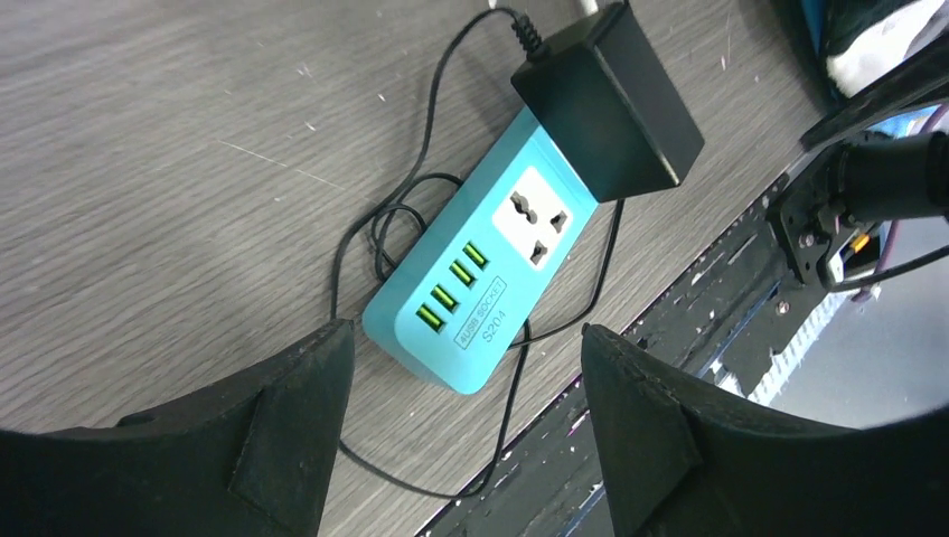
[request] Does a forward translation of 17cm carry the gripper's fingertips past the point level with the black adapter located at (598, 92)?
A: No
B: Yes
[reply] B
[request] Moving the light-blue power strip located at (449, 308) horizontally to reach the black adapter located at (598, 92): right or left?
A: right
B: left
[reply] A
[request] Regarding the picture, is the light-blue power strip located at (449, 308) down or up from the black adapter located at (598, 92)?
A: down
B: up
[reply] A
